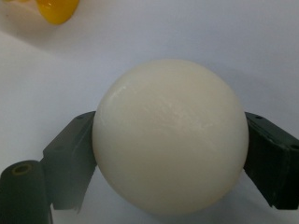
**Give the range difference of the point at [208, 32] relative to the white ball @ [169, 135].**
About 8 cm further away.

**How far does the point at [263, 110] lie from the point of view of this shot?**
13 cm, roughly.

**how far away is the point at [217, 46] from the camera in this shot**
The camera is 14 cm from the point at [217, 46].

